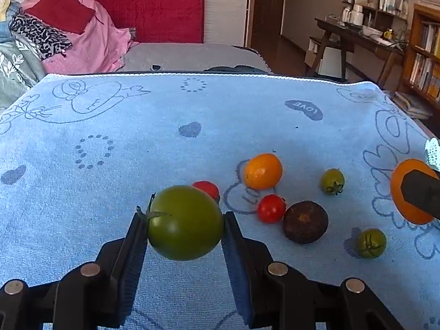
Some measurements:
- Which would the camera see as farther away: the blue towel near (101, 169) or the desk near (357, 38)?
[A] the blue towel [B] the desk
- B
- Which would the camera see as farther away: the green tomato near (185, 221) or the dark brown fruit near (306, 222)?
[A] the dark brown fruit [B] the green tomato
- A
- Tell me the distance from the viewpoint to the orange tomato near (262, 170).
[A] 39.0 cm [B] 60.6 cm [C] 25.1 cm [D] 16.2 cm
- C
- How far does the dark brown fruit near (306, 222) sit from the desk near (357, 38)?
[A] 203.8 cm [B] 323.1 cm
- A
